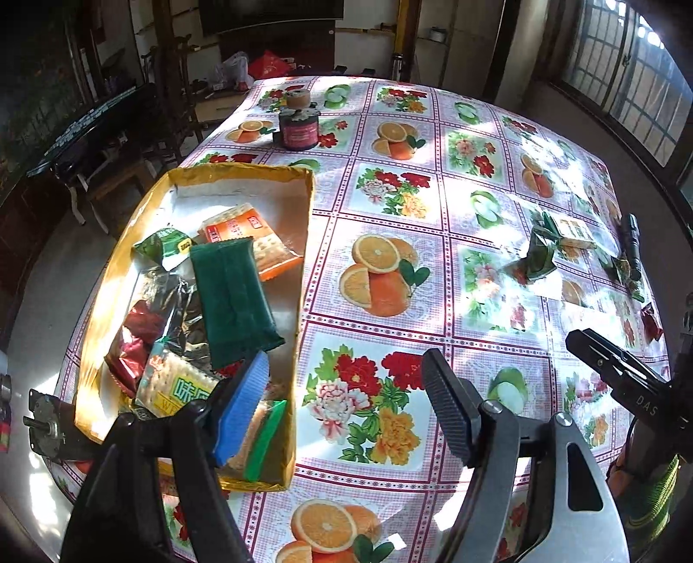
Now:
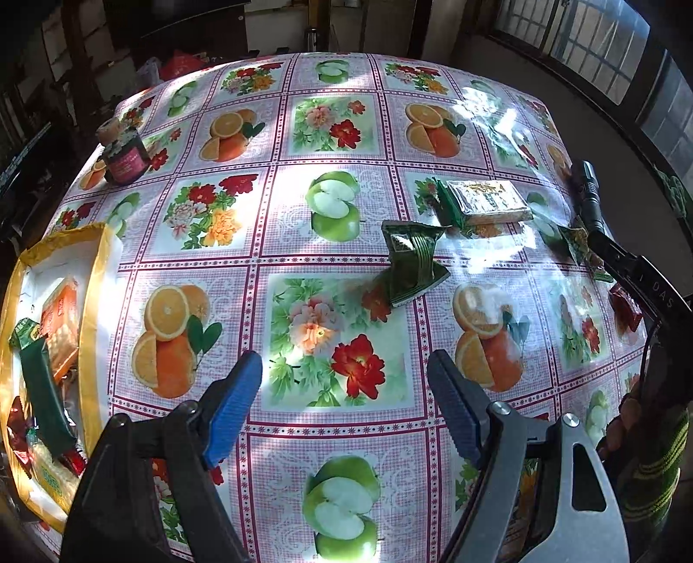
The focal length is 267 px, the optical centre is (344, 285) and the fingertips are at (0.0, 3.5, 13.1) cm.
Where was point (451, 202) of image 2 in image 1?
[552, 227]
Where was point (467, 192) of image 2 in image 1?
[559, 222]
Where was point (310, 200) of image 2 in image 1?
[472, 205]
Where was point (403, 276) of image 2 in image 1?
[536, 262]
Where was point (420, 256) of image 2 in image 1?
[548, 251]
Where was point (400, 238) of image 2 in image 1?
[540, 237]
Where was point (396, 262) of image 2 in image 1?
[533, 252]
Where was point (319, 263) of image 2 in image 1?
[487, 245]
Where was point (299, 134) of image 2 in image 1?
[453, 156]
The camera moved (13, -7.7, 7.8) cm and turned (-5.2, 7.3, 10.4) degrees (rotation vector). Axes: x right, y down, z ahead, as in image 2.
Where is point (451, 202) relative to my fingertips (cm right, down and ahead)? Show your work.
Same point in image 1: (552, 227)
Lens distortion: too large to triangulate
Depth by eye: about 21.9 cm
Right of the camera: about 9.7 cm
Down from the camera: about -7.5 cm
From the fingertips = (right, down, depth) - fingertips = (9.7, -7.5, 21.9) - (0.0, 3.5, 13.1) = (9.7, -11.0, 8.8) cm
Between the fingers? no
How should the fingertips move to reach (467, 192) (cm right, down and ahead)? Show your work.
Same point in image 1: (559, 222)
Lens distortion: too large to triangulate
Depth by eye: about 22.1 cm
Right of the camera: about 11.6 cm
Down from the camera: about -8.8 cm
From the fingertips = (right, down, depth) - fingertips = (11.6, -8.8, 22.1) - (0.0, 3.5, 13.1) = (11.6, -12.3, 9.0) cm
Between the fingers? no
